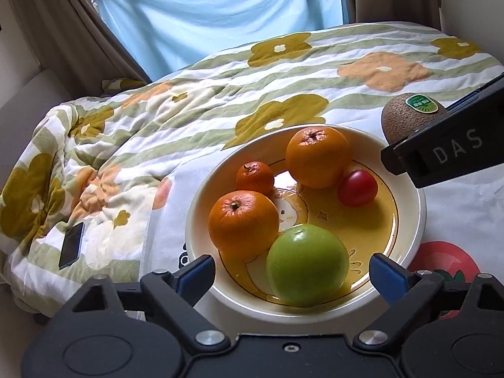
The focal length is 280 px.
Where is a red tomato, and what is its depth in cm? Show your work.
Location: (358, 188)
Endpoints: (337, 196), (376, 181)
Span in the image = √((376 - 337)² + (196 - 181)²) = 42 px
Actual span ≈ 3.5 cm
Depth = focal length · actual span / span in the image = 280 · 3.5 / 42 = 23.3 cm
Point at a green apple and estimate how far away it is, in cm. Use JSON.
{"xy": [308, 265], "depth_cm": 16.0}
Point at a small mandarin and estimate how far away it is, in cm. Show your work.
Location: (255, 178)
Endpoints: (237, 173), (274, 180)
Span in the image = √((274 - 237)² + (180 - 173)²) = 38 px
Actual span ≈ 3.5 cm
Depth = focal length · actual span / span in the image = 280 · 3.5 / 38 = 25.8 cm
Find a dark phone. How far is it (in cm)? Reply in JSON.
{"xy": [71, 246], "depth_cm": 54.0}
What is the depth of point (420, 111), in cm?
14.8
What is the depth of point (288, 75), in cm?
84.2
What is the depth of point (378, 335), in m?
0.061
